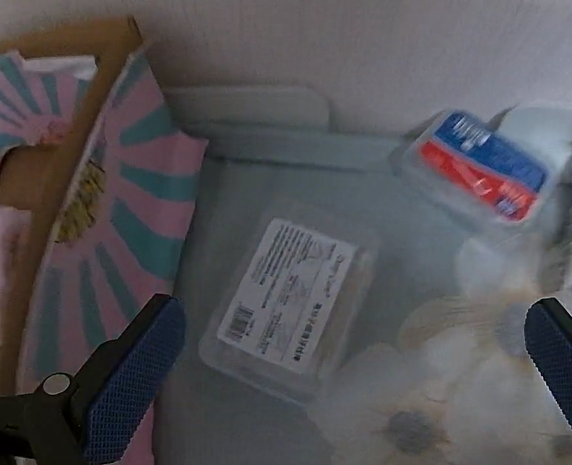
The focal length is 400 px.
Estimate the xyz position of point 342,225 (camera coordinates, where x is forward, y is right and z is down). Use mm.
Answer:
(208, 29, -4)

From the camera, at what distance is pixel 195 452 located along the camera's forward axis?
0.16 metres

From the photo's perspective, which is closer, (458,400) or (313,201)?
(458,400)

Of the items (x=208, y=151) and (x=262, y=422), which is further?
(x=208, y=151)

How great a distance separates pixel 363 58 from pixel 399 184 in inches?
2.81

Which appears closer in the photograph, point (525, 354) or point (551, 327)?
point (551, 327)

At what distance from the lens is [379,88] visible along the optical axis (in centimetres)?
21.1

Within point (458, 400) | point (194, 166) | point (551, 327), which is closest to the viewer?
point (551, 327)

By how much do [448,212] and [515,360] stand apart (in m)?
0.09

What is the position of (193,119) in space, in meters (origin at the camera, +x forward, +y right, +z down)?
(0.217, -0.053, -0.062)

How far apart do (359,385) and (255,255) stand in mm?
82

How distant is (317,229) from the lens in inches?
8.22

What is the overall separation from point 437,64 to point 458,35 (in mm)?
21

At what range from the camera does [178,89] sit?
0.20 m

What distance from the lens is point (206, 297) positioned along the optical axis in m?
0.19

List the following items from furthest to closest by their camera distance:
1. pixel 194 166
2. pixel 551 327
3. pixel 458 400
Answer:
pixel 194 166
pixel 458 400
pixel 551 327

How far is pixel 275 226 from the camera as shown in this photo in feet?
0.70

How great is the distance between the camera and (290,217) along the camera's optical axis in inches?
8.43

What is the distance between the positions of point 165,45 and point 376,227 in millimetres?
142

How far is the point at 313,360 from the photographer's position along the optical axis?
6.91 inches

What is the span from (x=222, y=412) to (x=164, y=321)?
86 mm

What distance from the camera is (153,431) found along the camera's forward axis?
0.554 ft

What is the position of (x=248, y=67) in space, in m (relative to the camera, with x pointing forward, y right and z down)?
(0.194, -0.021, -0.083)
